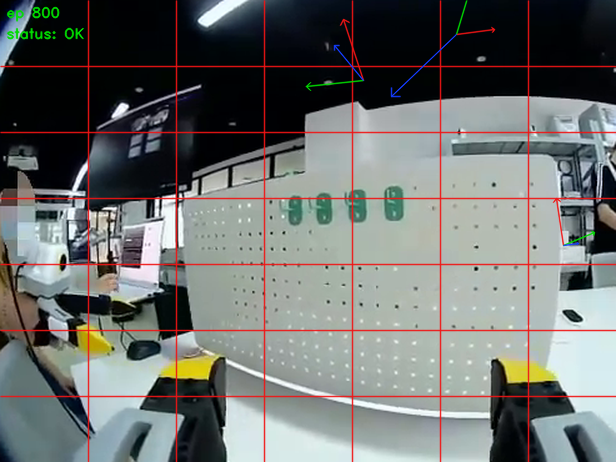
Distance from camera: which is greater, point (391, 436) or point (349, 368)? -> Point (349, 368), it's more distant.
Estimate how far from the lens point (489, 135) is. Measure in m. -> It's 2.149m away.
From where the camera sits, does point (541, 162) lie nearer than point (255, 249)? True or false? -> true
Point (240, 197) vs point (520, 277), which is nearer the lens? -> The closer one is point (520, 277).
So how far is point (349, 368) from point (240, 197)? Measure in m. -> Somewhere around 0.350m.
